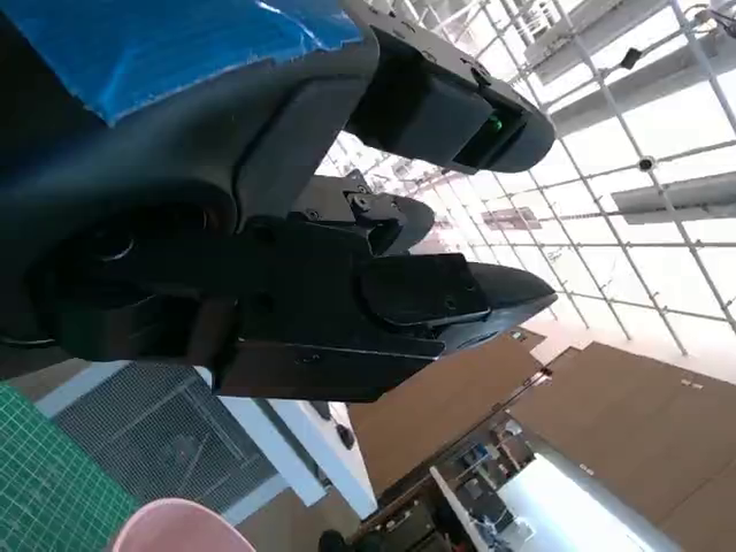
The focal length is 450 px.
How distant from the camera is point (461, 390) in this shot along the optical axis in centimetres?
366.0

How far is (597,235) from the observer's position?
128.33 inches

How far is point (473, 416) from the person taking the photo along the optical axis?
3.422m

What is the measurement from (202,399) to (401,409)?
273.8 centimetres

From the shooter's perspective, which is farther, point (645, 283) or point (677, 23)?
point (645, 283)

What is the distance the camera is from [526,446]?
3.234m

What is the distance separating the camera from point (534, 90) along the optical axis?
2870 millimetres

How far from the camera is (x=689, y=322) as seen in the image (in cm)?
288.3

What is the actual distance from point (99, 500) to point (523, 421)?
2925mm

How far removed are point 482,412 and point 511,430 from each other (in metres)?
0.242

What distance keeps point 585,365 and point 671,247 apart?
0.915 meters

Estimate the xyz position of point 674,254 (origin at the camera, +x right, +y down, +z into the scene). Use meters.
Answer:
(1.888, -0.148, 2.739)

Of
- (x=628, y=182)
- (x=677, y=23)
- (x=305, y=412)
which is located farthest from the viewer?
(x=628, y=182)

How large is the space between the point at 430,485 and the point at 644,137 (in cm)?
254.5

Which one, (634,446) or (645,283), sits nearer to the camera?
(634,446)

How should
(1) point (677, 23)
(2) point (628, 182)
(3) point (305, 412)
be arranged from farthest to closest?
(2) point (628, 182), (1) point (677, 23), (3) point (305, 412)

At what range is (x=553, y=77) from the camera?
9.054ft

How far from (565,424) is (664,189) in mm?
1469

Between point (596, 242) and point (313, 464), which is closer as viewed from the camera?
point (313, 464)

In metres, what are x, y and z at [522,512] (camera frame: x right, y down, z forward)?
(0.930, 1.391, 2.664)

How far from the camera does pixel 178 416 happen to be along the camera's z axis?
1.286 m

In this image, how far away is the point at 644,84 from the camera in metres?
2.276

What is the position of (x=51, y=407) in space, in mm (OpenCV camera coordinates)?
(-867, 354, 1227)
